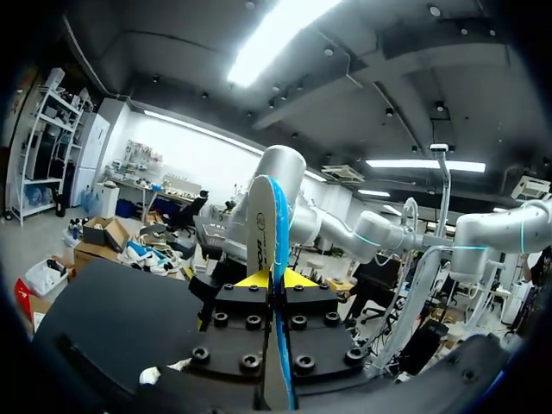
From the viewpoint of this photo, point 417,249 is 0.76 m away.
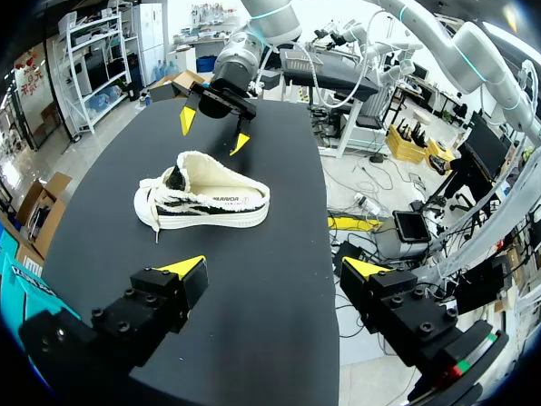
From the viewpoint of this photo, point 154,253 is 0.29 m away.
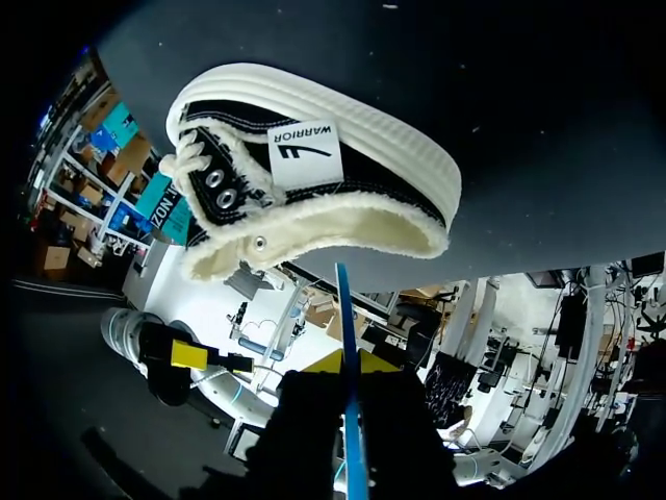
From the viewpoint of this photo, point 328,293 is 1.53 m away.
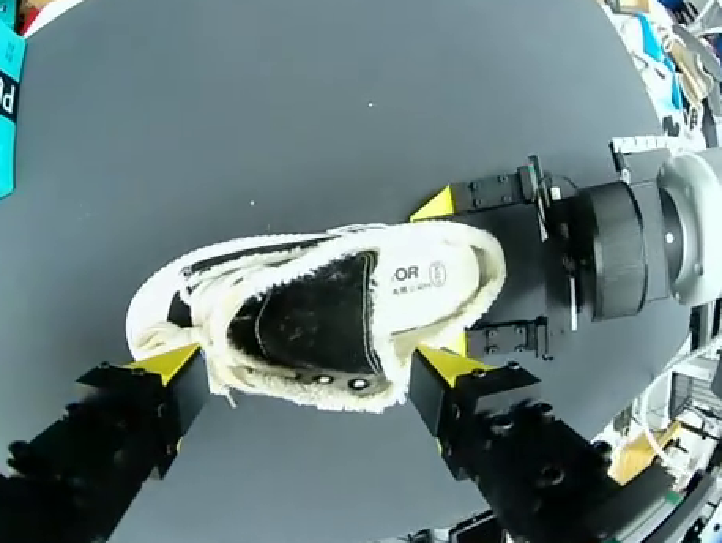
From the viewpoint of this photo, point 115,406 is 0.06 m away.
